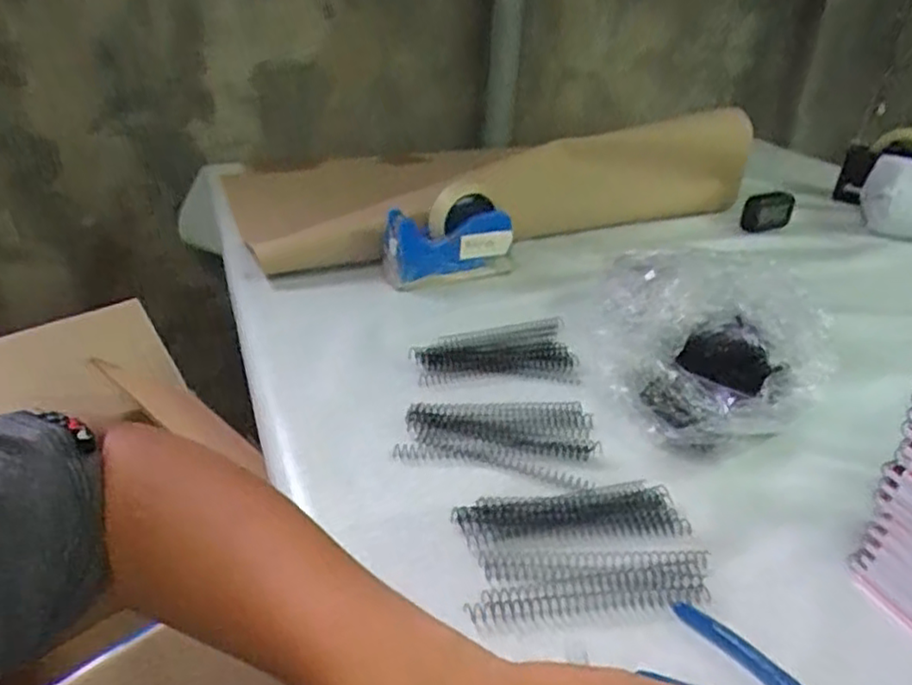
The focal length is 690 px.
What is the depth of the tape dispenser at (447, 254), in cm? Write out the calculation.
Edge pixels: (383, 249), (513, 228)
Physical span ~ 16.2 cm
Span in the image = sqrt((513 - 383)**2 + (249 - 228)**2) = 132 px
Distance = focal length * physical span / span in the image = 690 * 16.2 / 132 = 84.7 cm
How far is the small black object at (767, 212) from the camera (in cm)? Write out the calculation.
Edge pixels: (740, 217), (794, 207)
Physical span ~ 8.5 cm
Span in the image = sqrt((794 - 740)**2 + (217 - 207)**2) = 55 px
Distance = focal length * physical span / span in the image = 690 * 8.5 / 55 = 106.6 cm
